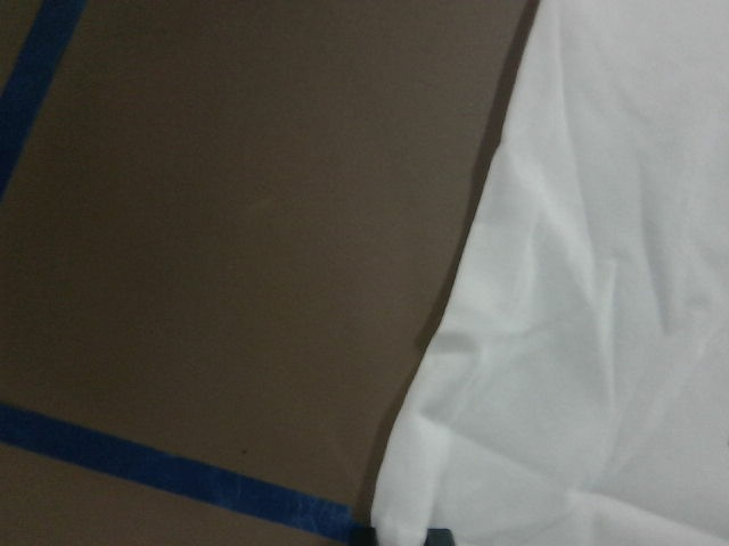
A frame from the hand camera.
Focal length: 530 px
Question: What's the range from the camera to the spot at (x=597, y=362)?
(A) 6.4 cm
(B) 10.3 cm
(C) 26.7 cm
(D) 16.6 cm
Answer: (D)

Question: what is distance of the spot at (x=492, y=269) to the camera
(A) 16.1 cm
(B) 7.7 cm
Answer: (A)

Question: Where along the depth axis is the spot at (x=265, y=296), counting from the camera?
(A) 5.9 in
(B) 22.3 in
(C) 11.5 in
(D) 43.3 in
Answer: (A)

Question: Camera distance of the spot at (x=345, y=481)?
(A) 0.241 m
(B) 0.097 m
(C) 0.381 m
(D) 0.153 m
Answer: (D)

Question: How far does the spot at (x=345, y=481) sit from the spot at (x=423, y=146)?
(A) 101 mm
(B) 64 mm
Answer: (A)

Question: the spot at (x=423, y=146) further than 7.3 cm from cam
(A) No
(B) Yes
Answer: (B)

